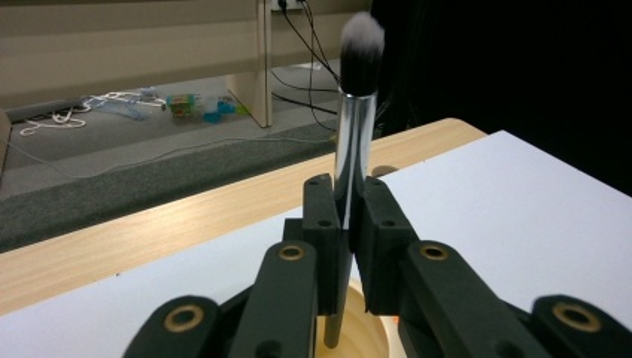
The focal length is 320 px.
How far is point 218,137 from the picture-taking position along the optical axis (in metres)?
1.77

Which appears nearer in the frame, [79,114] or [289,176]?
[289,176]

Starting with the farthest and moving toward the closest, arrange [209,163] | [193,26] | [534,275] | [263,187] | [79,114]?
[79,114], [209,163], [193,26], [263,187], [534,275]

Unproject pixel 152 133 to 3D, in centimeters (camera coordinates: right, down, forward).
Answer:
(-88.7, -25.0, 175.3)

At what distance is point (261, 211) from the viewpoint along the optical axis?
0.40 metres

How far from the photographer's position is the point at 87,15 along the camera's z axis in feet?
3.76

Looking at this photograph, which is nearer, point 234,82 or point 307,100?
point 234,82

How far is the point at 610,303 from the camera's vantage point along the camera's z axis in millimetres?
312

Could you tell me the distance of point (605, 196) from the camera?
17.59 inches

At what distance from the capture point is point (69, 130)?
5.605 feet

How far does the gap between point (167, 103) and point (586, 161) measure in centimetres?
196.4

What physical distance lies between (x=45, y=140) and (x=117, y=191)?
61.9 centimetres

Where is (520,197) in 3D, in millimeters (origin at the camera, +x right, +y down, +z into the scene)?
(274, 24, 430)

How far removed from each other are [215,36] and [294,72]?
1.20 m

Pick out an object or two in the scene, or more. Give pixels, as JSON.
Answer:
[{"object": "makeup brush", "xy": [355, 120]}]

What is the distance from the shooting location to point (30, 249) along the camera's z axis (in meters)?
0.34

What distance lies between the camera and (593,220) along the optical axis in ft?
1.33

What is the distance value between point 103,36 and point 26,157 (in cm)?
76.7
